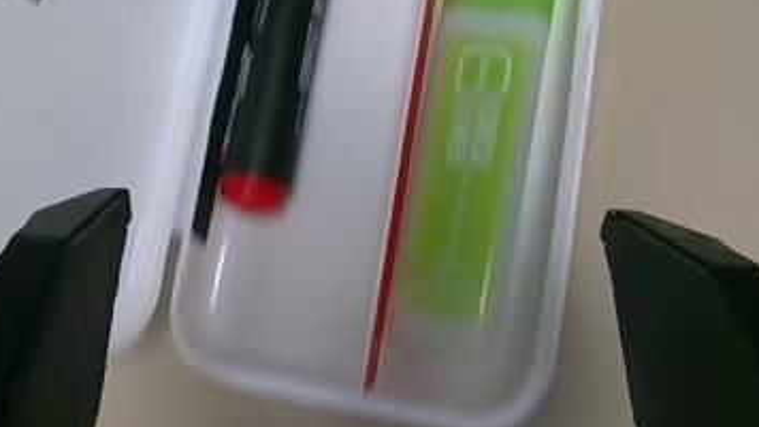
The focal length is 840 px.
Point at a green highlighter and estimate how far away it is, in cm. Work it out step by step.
Location: (472, 146)
Edges: (428, 89), (533, 108)
Size in the image = √((533 − 428)² + (108 − 89)²) = 107 px
Actual size ≈ 2.4 cm
Depth = focal length × actual size ÷ size in the image = 840 × 2.4 ÷ 107 = 18.8 cm
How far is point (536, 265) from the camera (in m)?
0.187
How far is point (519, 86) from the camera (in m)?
0.190
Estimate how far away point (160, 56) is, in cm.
20.4
